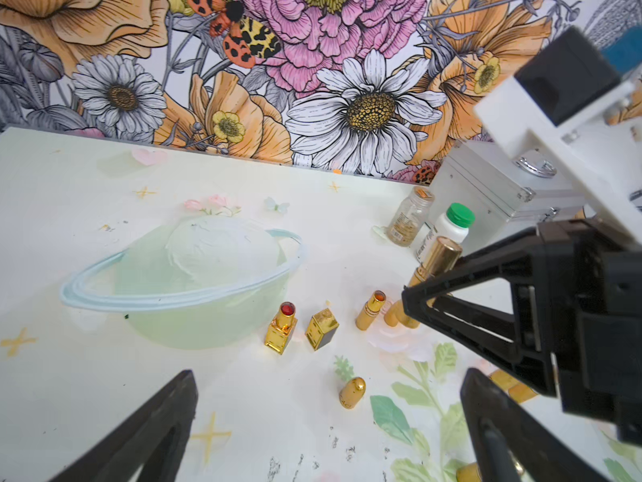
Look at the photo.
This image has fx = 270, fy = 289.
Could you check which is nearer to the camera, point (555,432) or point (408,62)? point (555,432)
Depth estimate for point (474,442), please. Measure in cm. ~9.0 cm
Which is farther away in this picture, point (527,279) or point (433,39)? point (433,39)
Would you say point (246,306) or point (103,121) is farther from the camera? point (103,121)
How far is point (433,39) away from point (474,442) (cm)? ~59.0 cm
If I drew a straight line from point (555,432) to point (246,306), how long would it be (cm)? ~39.9 cm
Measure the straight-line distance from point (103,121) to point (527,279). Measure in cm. ~64.3 cm
